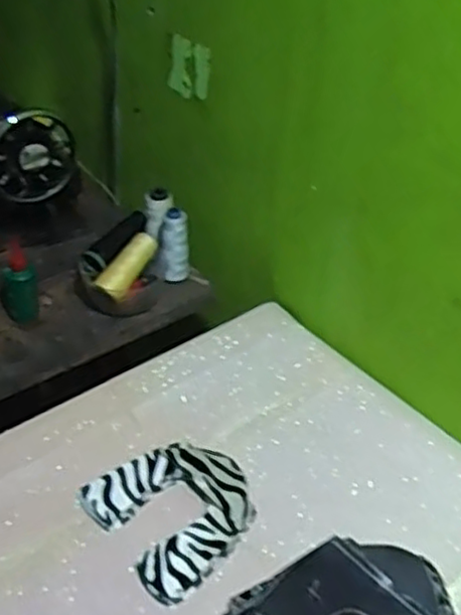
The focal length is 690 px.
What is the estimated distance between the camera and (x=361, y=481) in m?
0.770

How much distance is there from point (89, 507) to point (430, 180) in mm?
493

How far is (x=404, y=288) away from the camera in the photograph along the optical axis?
0.799m

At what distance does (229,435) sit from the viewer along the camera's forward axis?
0.824 m

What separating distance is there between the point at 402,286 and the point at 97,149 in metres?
0.741

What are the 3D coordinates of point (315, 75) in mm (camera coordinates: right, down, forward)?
(104, -284, 823)

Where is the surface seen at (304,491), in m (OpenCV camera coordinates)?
(0.080, 0.197, 0.758)

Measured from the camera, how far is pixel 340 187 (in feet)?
2.794

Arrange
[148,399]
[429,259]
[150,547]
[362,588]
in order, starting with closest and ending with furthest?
[362,588] → [150,547] → [429,259] → [148,399]

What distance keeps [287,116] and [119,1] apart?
1.199 feet

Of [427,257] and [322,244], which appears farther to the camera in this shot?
[322,244]

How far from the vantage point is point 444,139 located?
690 mm

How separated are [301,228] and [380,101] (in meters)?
0.249

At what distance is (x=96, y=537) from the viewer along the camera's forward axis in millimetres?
708

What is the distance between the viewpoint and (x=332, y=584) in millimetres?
614

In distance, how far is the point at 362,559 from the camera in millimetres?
622

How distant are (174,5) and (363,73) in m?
0.369

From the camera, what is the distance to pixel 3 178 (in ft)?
3.232

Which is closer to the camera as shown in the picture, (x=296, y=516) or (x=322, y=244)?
(x=296, y=516)

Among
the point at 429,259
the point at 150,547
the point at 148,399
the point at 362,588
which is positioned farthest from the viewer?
the point at 148,399

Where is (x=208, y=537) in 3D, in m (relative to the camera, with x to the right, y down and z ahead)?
(-0.021, 0.223, 0.692)

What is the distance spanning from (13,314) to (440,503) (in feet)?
1.954

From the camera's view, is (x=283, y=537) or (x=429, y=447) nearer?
(x=283, y=537)
